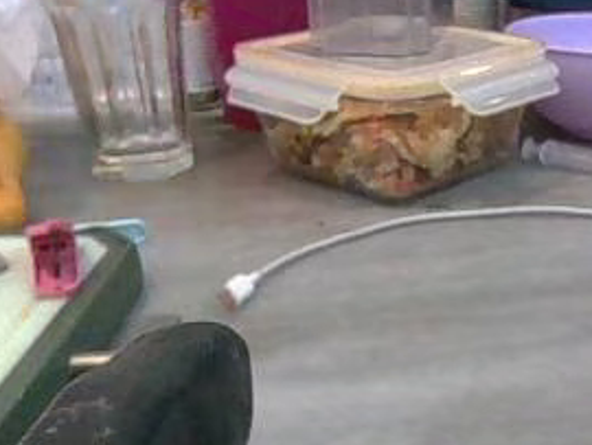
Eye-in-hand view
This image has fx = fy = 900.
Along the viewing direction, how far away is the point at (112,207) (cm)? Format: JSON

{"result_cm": 48.2}

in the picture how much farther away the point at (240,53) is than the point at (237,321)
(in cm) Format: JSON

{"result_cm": 14.1}

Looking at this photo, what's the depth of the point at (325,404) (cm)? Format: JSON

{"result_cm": 29.3}

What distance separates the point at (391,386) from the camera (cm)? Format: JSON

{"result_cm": 29.9}

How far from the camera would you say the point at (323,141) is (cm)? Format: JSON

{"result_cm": 47.1}

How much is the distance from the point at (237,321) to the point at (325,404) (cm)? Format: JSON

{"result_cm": 7.2}

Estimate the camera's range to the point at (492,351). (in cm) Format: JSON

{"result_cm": 31.5}

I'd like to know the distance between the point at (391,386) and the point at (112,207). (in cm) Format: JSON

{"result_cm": 23.0}

